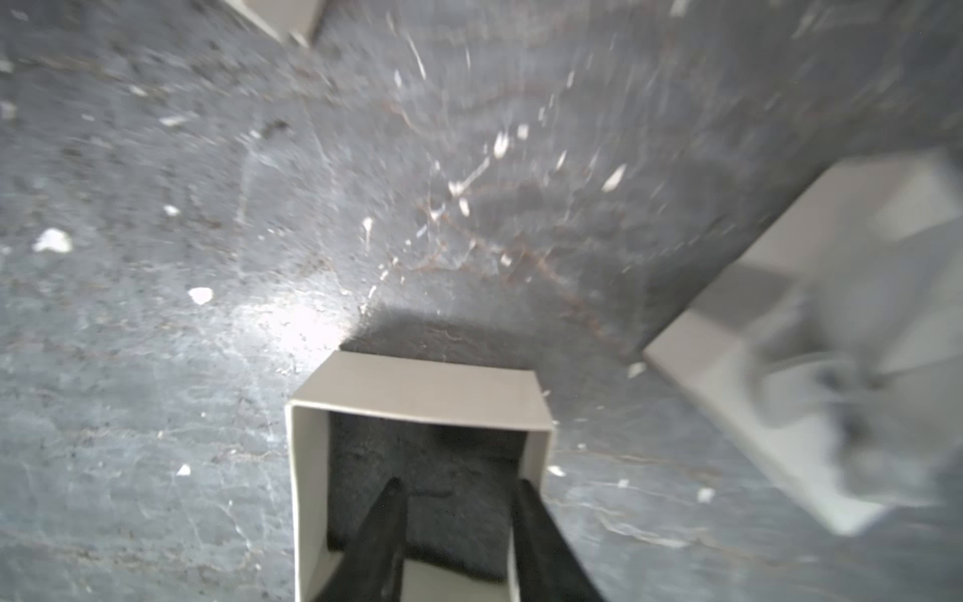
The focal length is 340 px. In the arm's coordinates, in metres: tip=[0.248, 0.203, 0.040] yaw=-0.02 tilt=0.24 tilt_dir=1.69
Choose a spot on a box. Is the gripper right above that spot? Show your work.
Box: pixel (369, 385)
Spot straight below the gripper: (481, 427)
Gap right in the image ≈ -0.035 m
Gap up in the image ≈ 0.025 m
Image right, in the arm's axes = (cos(yaw), sin(yaw)) = (cos(-0.02), sin(-0.02)) = (1.000, -0.020)
Image up, in the arm's axes = (-sin(yaw), cos(yaw)) = (0.020, 1.000)
Move = gap right · image right + gap up · image up = -0.035 · (1.000, -0.020) + 0.025 · (0.020, 1.000) = (-0.035, 0.026) m
Target = tip + move = (0.248, 0.203) + (-0.035, 0.026) = (0.213, 0.229) m
Length of the move = √((-0.035)² + 0.026²) = 0.044 m
Lined up (within 0.02 m)? 0.044 ≥ 0.02, so no
